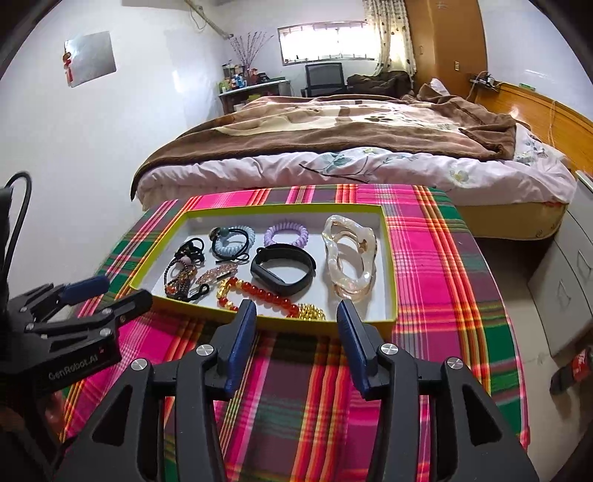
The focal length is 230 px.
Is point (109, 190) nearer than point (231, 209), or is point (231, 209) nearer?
point (231, 209)

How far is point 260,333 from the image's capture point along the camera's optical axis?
7.63 inches

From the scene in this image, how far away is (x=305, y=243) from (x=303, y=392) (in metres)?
0.17

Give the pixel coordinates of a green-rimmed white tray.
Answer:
(389, 260)

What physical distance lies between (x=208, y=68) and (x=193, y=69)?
0.980 feet

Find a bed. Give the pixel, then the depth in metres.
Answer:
(352,148), 0.619 metres

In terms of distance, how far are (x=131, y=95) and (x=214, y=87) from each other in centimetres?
120.4

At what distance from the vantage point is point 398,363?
6.7cm

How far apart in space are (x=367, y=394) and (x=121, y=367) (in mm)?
252

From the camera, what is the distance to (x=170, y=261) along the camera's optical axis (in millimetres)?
285

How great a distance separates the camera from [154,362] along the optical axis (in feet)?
0.58

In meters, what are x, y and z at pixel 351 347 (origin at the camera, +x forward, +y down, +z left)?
(0.088, 0.042, -0.024)

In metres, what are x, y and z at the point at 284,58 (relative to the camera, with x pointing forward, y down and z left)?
(2.027, -2.284, 0.129)

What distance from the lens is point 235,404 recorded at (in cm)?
14.6

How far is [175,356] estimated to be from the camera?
182mm

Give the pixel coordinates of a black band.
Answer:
[297, 287]

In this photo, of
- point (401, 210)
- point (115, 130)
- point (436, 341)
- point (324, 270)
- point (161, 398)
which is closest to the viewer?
point (161, 398)

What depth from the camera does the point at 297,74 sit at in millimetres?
2124

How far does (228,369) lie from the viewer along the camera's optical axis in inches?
2.79

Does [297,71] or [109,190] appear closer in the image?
[109,190]
